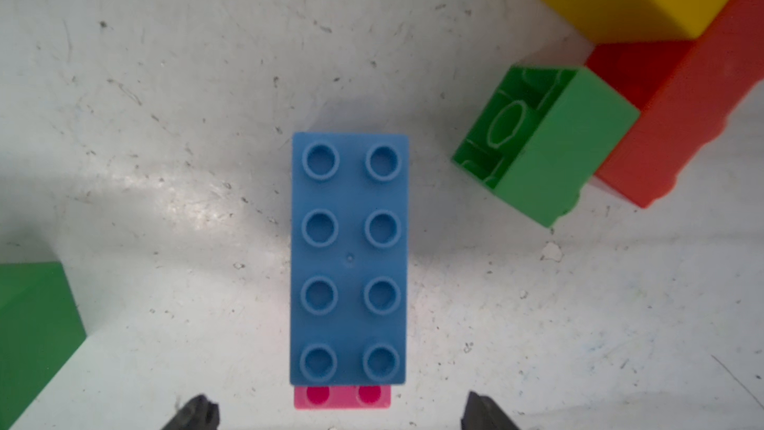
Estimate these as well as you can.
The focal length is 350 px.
With the green cube located at x=556, y=118 as the goal, is the required motion of the blue brick located at x=350, y=206 to the left or to the right in the image?
Answer: right
Is the green cube located at x=556, y=118 slimmer than 1.6 cm? Reply YES or NO.
Answer: NO
Image-space vertical direction needed to move the blue brick located at x=350, y=206 onto the green cube located at x=556, y=118: up or down?
Answer: up
Is the blue brick located at x=350, y=206 less than 7 cm wide from edge to edge? Reply YES or NO.
Answer: YES
